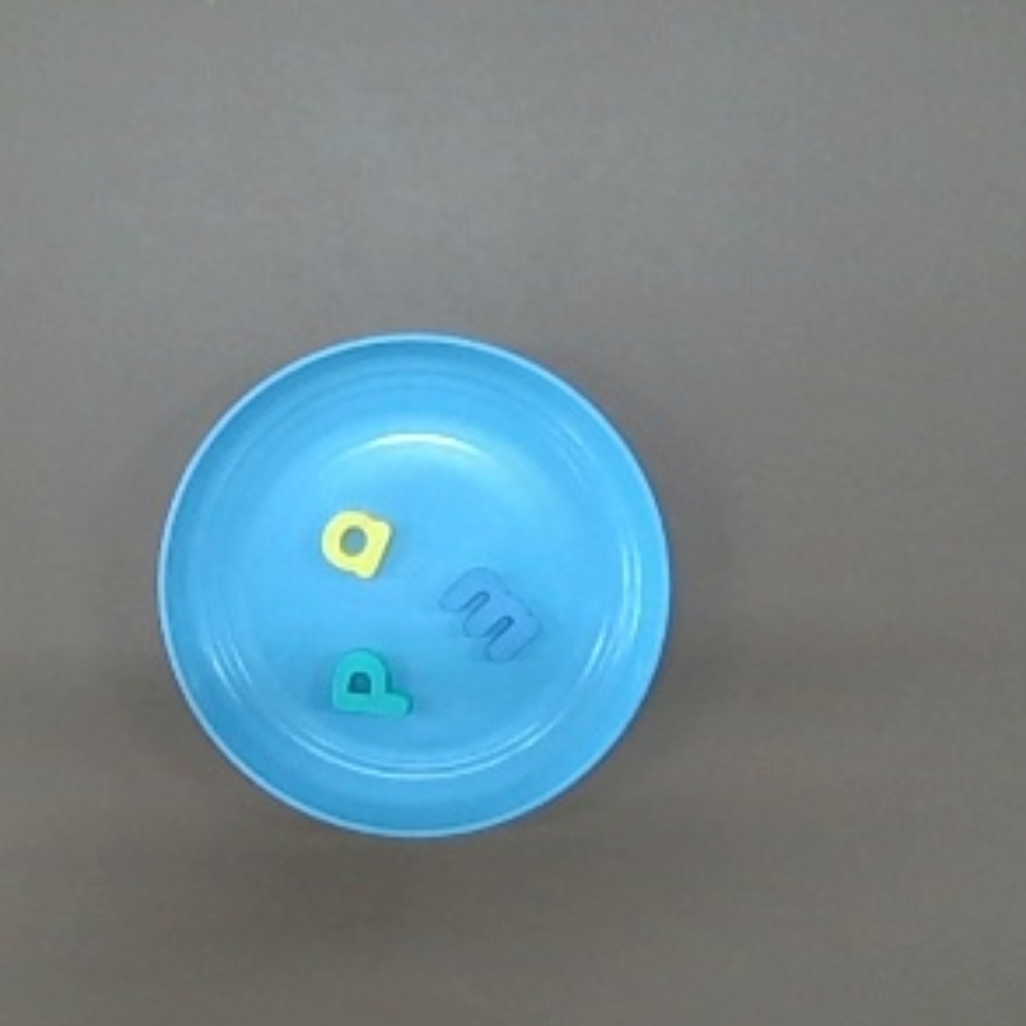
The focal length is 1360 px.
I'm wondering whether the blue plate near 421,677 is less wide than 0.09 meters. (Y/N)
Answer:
N
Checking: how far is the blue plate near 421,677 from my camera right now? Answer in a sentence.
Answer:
The z-distance from the camera to the blue plate near 421,677 is 0.552 meters.
